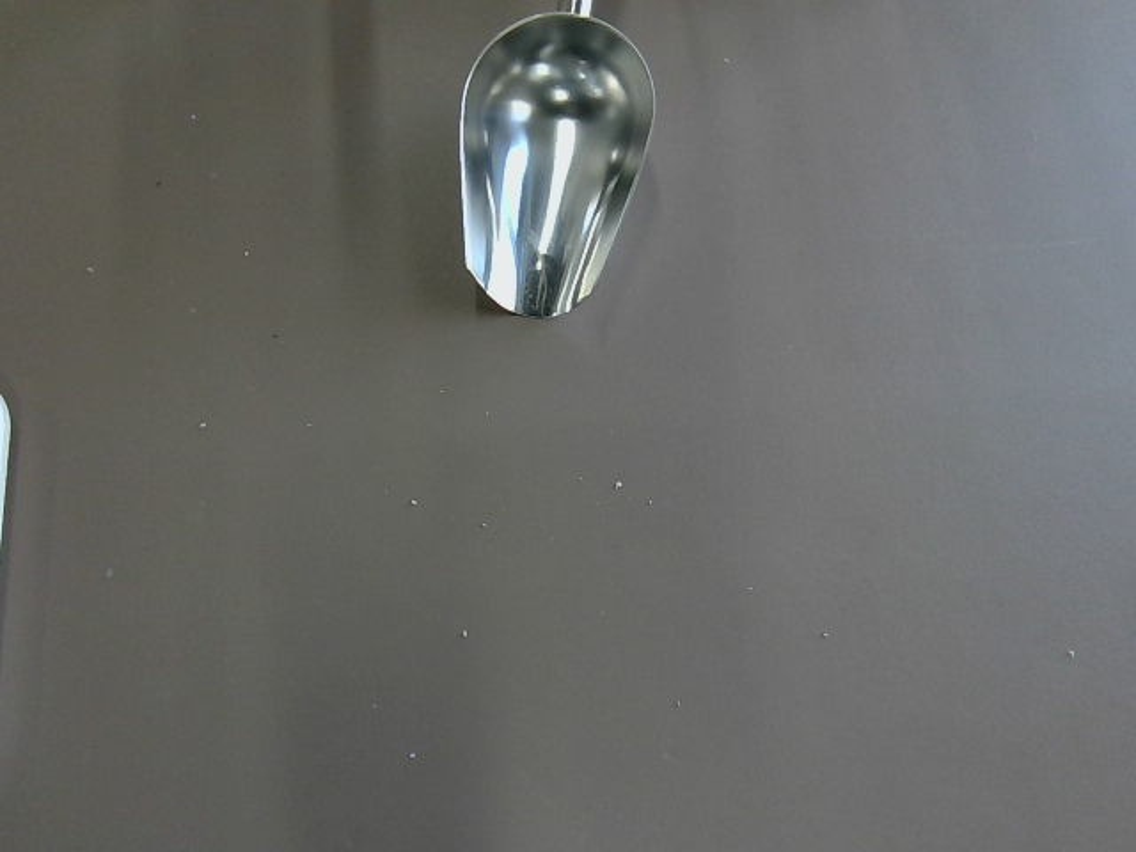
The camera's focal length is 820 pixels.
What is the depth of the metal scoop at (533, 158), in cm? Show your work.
Actual span ≈ 9.2 cm
Endpoints: (460, 158), (643, 158)
Apparent span = 643 − 460 = 183 px
Depth = focal length × actual span / apparent span = 820 × 9.2 / 183 = 41.2 cm
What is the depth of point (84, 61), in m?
0.47
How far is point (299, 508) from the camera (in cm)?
41.0
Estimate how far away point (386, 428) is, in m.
0.42
